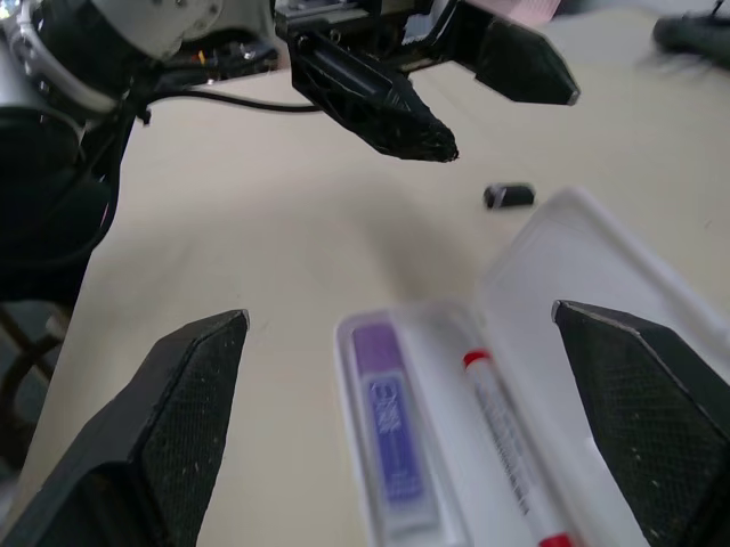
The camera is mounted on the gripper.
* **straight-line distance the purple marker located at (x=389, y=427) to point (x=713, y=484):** 7.1 inches
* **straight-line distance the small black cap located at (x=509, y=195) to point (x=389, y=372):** 7.3 inches
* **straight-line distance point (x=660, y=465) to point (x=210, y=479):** 2.8 inches
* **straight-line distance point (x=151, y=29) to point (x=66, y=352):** 8.1 inches
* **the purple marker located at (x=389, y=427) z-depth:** 9.0 inches
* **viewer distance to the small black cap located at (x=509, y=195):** 14.0 inches
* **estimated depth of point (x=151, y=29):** 8.5 inches
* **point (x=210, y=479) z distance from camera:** 3.0 inches
